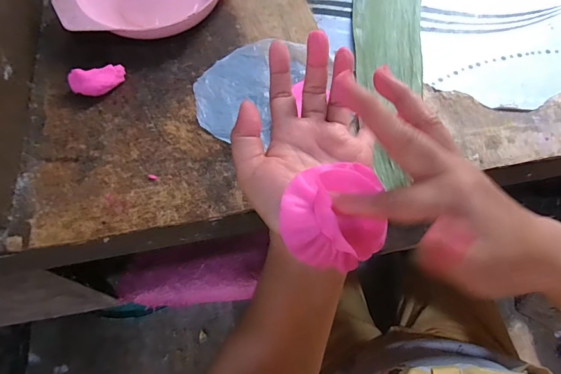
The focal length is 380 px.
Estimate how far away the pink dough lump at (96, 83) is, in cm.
36.4
